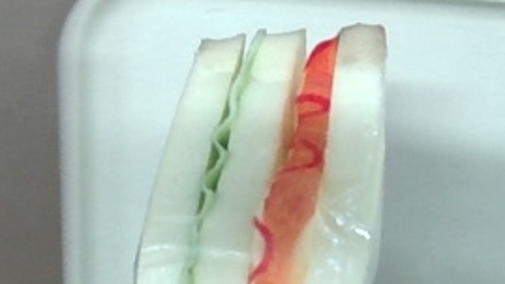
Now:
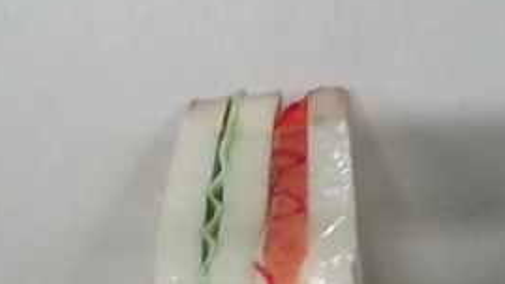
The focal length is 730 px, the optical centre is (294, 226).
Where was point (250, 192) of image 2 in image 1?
moved
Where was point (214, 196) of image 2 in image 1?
moved
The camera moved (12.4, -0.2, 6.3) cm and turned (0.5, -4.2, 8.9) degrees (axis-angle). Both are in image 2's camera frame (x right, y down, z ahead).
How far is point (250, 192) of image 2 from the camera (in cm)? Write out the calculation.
Same point in image 1: it moved, so can't triangulate
Estimated depth: about 17.5 cm
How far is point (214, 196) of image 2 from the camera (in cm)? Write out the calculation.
Same point in image 1: it moved, so can't triangulate
Estimated depth: about 17.6 cm
